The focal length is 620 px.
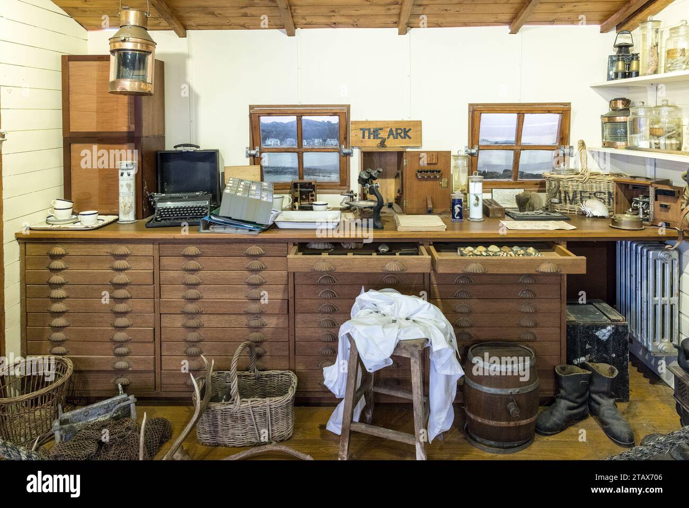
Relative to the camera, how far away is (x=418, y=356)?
3.32m

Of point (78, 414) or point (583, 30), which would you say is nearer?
point (78, 414)

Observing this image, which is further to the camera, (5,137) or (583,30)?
(583,30)

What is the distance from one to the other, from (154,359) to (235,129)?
194 centimetres

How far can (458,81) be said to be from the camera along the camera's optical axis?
4.87 m

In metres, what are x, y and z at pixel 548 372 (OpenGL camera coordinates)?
(1.35, -0.79, -4.07)

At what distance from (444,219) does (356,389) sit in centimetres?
146

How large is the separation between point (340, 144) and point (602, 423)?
277 centimetres

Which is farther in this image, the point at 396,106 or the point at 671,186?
the point at 396,106

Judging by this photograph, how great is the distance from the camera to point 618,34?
4637 mm

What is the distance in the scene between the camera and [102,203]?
15.3 ft

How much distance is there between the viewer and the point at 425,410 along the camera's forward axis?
3.70 metres

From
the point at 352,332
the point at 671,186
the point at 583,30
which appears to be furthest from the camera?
the point at 583,30

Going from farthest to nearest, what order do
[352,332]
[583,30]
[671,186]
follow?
1. [583,30]
2. [671,186]
3. [352,332]

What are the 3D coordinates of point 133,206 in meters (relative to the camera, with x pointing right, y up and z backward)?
(-1.53, 0.34, -4.47)

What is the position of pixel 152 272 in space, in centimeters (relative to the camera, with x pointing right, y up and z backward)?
(-128, -12, -410)

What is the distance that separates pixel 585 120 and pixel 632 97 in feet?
1.18

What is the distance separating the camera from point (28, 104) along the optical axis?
4.16 meters

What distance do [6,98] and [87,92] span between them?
0.70m

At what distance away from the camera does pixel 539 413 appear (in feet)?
12.7

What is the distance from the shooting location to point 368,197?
4.91m

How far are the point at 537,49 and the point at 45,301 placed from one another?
4.05 metres

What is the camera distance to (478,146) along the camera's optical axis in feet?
16.2
